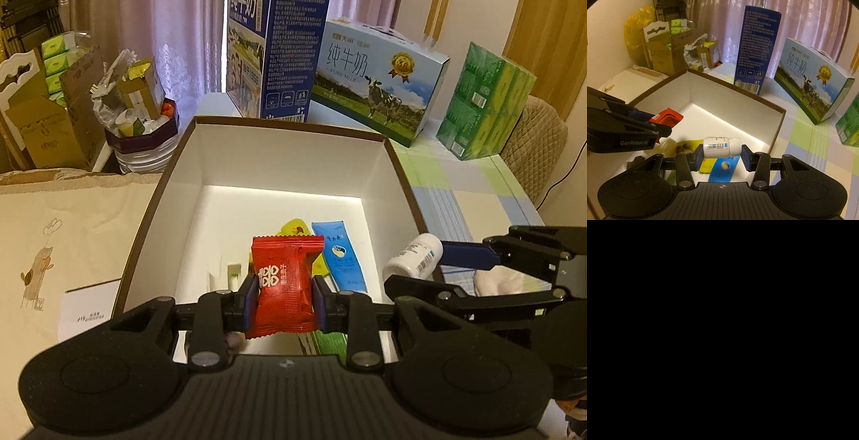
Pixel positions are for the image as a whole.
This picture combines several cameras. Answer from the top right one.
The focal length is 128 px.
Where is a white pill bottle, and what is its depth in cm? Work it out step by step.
Location: (722, 147)
Endpoints: (703, 148), (741, 146)
Apparent size = √((741 − 703)² + (148 − 146)²) = 38 px
Real size ≈ 4.1 cm
Distance from the camera = focal length × real size ÷ apparent size = 128 × 4.1 ÷ 38 = 13.8 cm
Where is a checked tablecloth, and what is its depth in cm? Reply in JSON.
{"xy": [808, 144], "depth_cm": 30.3}
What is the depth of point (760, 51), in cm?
29.5
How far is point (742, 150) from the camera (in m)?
0.131
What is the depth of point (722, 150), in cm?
13.1
